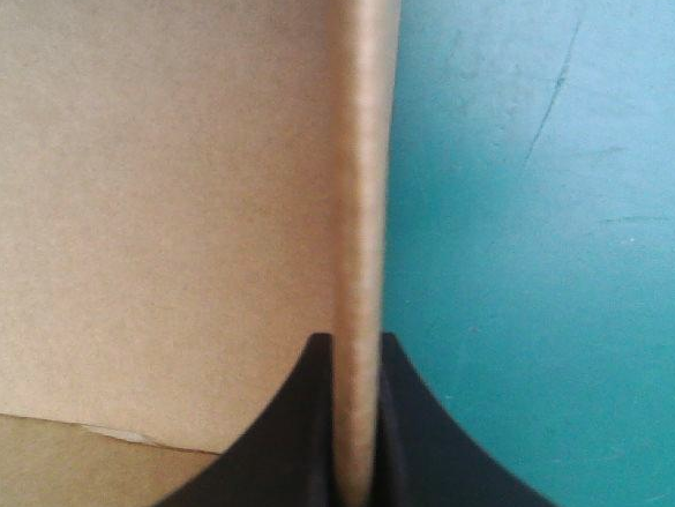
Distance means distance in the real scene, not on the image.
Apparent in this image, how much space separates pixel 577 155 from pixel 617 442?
0.102m

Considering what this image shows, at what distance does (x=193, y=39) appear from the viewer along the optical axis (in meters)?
0.154

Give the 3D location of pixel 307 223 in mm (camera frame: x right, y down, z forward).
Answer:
(-9, -9, 171)

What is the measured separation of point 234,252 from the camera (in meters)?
0.177

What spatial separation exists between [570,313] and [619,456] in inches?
2.28

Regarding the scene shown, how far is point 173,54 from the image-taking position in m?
0.156

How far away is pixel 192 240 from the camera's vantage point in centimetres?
17.6

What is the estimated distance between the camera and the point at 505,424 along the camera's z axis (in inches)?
7.79

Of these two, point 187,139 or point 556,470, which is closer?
point 187,139

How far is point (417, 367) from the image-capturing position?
193mm

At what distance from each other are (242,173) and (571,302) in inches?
4.28

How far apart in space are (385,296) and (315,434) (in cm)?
10.4

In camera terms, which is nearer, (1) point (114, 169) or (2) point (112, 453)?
(1) point (114, 169)

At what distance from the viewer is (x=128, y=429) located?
8.12 inches

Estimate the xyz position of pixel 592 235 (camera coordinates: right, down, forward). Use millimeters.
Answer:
(76, -6, 170)

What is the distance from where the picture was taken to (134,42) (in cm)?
15.6

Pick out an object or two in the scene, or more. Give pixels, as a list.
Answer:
- box wall (360,161)
